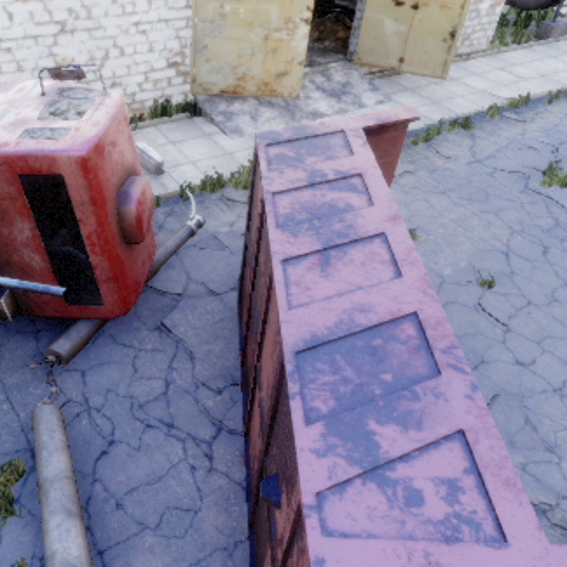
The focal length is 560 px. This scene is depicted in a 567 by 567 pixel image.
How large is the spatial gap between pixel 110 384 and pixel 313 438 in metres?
4.62

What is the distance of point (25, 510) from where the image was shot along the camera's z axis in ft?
20.9

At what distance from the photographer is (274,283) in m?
5.14

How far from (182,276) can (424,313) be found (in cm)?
535

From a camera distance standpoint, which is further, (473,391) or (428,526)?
(473,391)

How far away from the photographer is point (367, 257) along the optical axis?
222 inches

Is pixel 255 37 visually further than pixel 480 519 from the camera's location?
Yes

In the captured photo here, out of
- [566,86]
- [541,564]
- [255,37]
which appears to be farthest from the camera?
[566,86]

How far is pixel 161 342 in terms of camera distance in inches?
334

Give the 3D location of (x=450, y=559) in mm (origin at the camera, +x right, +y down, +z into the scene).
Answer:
(938, 1587, 3592)

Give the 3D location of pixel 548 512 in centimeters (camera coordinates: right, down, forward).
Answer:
(310, 270, 752)

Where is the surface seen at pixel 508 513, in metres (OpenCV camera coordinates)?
(1.36, 1.41, 3.87)

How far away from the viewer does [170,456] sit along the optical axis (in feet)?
23.5

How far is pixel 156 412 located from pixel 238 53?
9.73m

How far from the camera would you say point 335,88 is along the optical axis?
16.0 meters

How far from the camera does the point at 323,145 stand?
7.25m

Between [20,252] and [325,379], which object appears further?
[20,252]

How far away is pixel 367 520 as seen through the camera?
12.1 ft

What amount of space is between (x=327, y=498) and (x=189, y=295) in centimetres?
596

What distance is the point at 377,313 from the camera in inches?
198

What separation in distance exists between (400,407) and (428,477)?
52cm

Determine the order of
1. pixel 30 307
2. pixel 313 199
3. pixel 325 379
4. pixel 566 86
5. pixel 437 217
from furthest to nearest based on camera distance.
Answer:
pixel 566 86
pixel 437 217
pixel 30 307
pixel 313 199
pixel 325 379

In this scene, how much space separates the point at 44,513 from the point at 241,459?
2.43m
